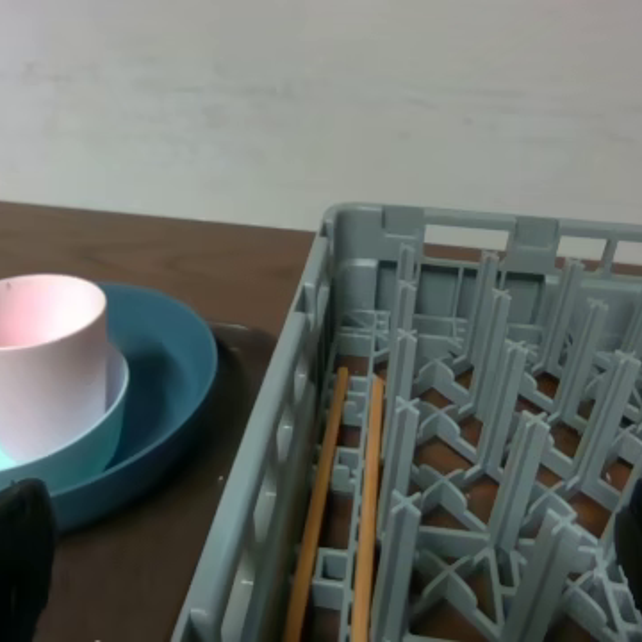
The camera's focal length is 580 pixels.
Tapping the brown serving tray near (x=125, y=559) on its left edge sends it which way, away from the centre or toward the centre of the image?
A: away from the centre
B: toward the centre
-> B
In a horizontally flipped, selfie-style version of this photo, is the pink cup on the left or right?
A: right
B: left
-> A
